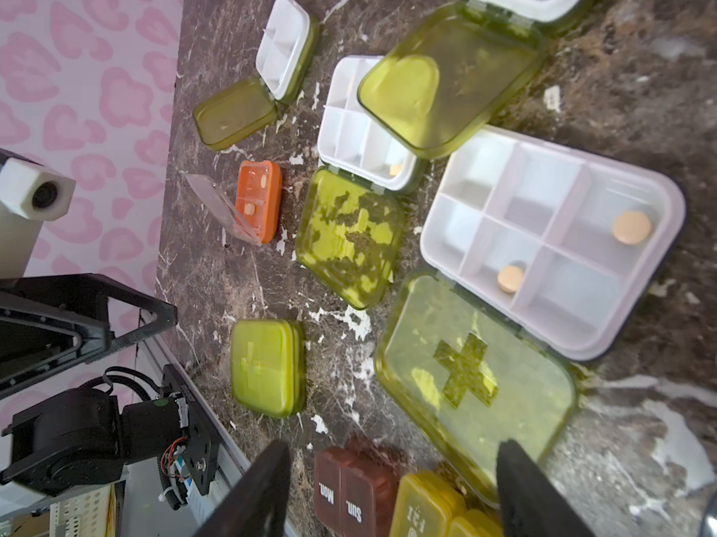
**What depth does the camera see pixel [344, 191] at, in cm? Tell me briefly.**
From the viewpoint of this photo, pixel [344, 191] is 24.8 cm away.

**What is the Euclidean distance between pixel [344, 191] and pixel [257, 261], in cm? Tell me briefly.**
The distance of pixel [344, 191] from pixel [257, 261] is about 14.3 cm.

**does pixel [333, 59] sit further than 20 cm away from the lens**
Yes

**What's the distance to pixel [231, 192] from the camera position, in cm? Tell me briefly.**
Along the camera's viewing axis, pixel [231, 192] is 40.5 cm out.

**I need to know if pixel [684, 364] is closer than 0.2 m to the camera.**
Yes

